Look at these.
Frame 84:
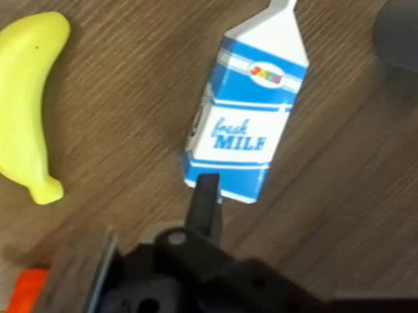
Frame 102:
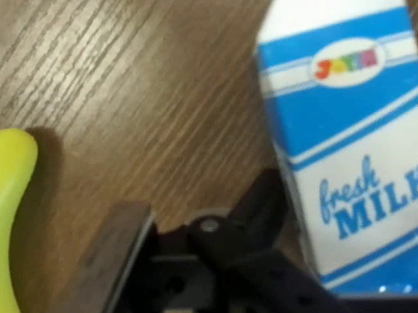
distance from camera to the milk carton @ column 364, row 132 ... 4.7 inches
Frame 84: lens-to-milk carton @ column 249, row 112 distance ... 9.1 inches
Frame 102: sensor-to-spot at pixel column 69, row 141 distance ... 6.9 inches
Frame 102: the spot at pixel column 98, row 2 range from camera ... 6.6 inches
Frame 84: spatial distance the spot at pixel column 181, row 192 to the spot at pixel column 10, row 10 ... 5.2 inches
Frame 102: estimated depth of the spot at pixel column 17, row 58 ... 6.8 inches
